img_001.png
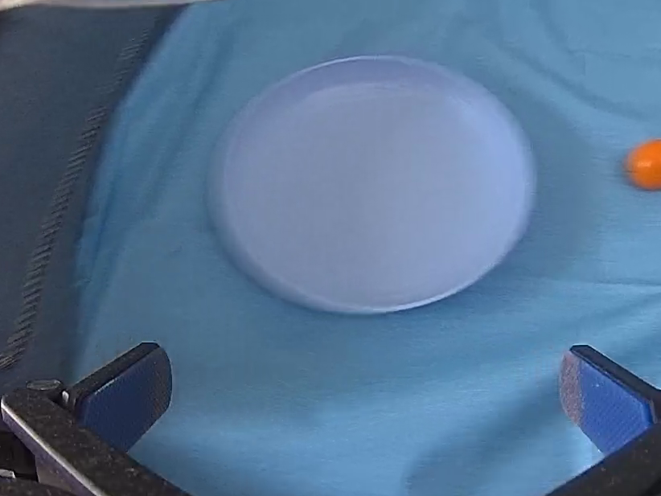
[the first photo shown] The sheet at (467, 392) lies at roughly 312 millimetres from the camera.
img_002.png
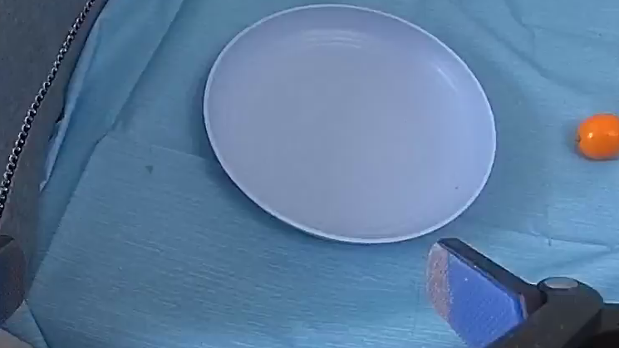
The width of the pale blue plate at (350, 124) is 192 millimetres.
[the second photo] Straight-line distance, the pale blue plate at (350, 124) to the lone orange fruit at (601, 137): 186 millimetres.
